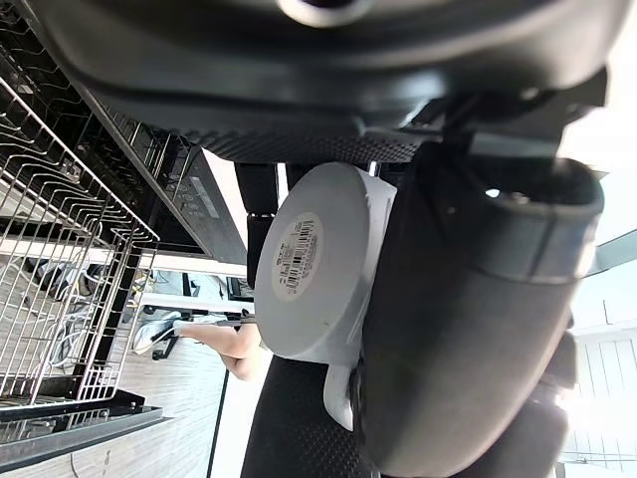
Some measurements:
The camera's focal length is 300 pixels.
<question>From where the camera stands, is the spot at pixel (286,164) or the spot at pixel (508,413) closer? Answer in a sentence.</question>
<answer>The nearer to the camera, of the spot at pixel (286,164) and the spot at pixel (508,413), is the spot at pixel (508,413).</answer>
<question>is the spot at pixel (455,346) further away than 4.1cm from cam</question>
<answer>Yes</answer>
<question>Can you tell how far the spot at pixel (377,457) is from the camera? (Unit: cm) Answer in a sentence.</question>
<answer>The spot at pixel (377,457) sits 6.6cm from the camera.</answer>
<question>Checking: how far is the spot at pixel (292,211) from the spot at pixel (267,445)? (Unit: cm) Answer in a sentence.</question>
<answer>Going straight from the spot at pixel (292,211) to the spot at pixel (267,445) covers 7.8cm.</answer>
<question>How far is the spot at pixel (508,413) away from the spot at pixel (377,457)? (Unit: cm) Answer in a sentence.</question>
<answer>The Euclidean distance from the spot at pixel (508,413) to the spot at pixel (377,457) measures 2.9cm.</answer>
<question>Estimate the true distance between the spot at pixel (455,346) and the spot at pixel (303,428). (Unit: cm) Answer in a sentence.</question>
<answer>The distance from the spot at pixel (455,346) to the spot at pixel (303,428) is 6.1cm.</answer>
<question>How far away does the spot at pixel (292,211) sit from the point where this was shot? (Unit: cm) Answer in a sentence.</question>
<answer>Seen from the camera, the spot at pixel (292,211) lies at a depth of 10.4cm.</answer>
<question>Please report the distance between the lens and the spot at pixel (267,445). (Unit: cm) Answer in a sentence.</question>
<answer>The camera is separated from the spot at pixel (267,445) by 9.7cm.</answer>
